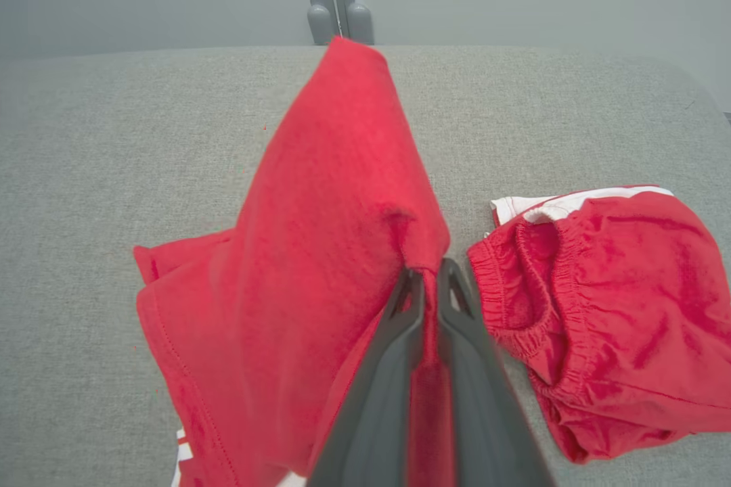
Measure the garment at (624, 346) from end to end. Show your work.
Actual size: about 17.1 cm
Edges: (567, 195), (662, 444)
Size in pixels = sqrt((662 - 567)^2 + (444 - 195)^2) = 267 px
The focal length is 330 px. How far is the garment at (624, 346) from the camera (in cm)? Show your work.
Depth = focal length * actual size / size in pixels = 330 * 17.1 / 267 = 21.1 cm
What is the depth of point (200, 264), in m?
0.196
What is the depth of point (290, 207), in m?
0.113
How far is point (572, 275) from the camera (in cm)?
21.7
